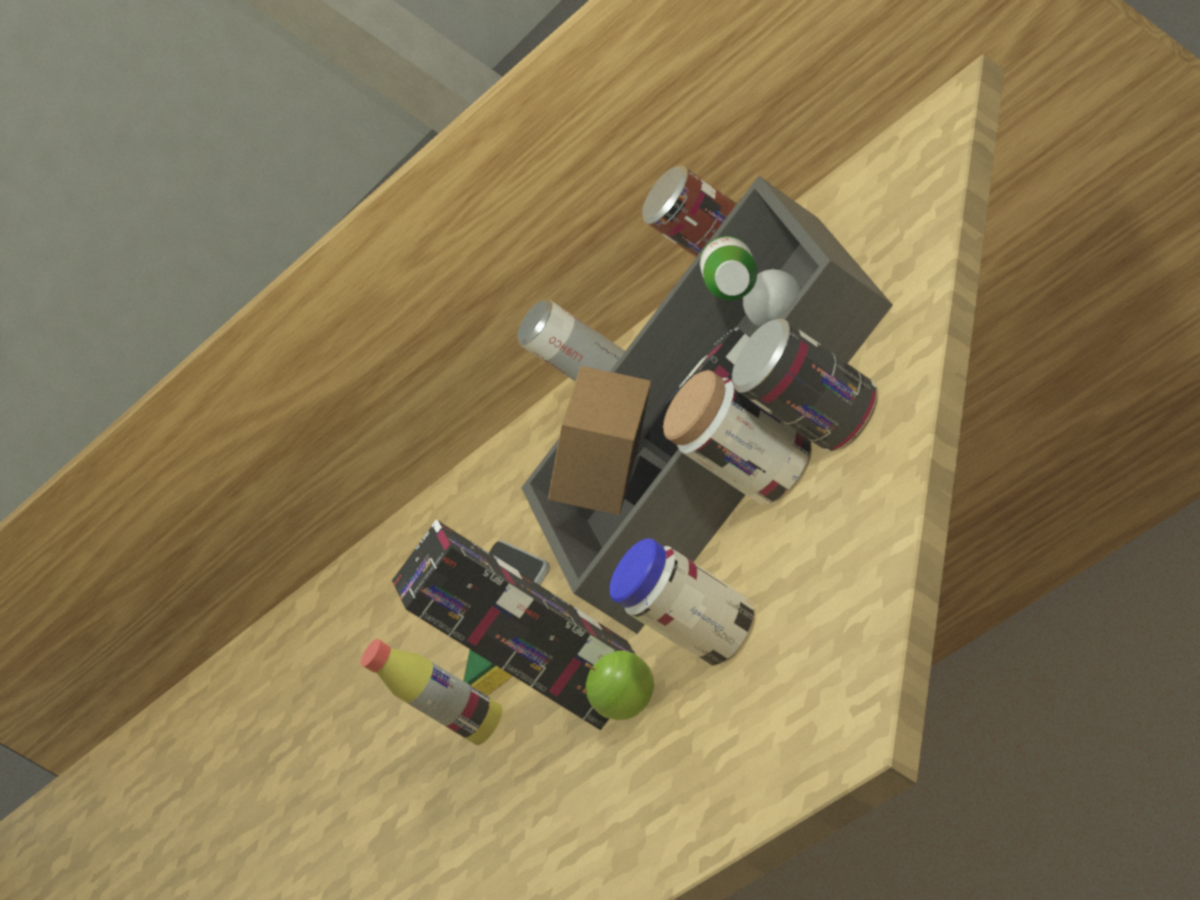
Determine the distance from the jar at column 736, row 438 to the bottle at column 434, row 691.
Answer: 1.5 feet
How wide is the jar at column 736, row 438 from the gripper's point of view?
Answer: 0.2 feet
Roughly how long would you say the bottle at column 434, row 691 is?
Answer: 0.5 feet
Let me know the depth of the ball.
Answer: 10.9 feet
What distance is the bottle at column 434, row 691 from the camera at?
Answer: 11.1 feet
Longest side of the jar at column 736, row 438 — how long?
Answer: 0.4 feet
